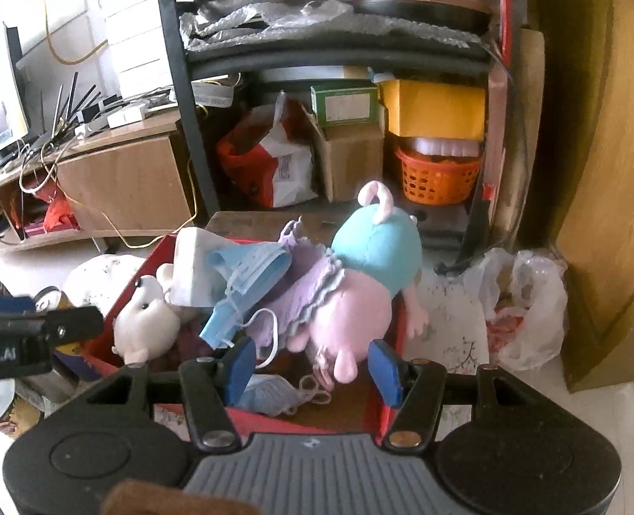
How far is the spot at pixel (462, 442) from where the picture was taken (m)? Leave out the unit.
0.050
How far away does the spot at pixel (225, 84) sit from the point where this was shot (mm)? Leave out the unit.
672
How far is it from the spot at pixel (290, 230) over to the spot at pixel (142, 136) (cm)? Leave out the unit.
48.3
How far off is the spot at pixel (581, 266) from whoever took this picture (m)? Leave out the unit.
0.491
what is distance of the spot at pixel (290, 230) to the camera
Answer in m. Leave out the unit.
0.279
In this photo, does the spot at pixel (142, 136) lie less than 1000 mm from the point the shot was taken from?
Yes.
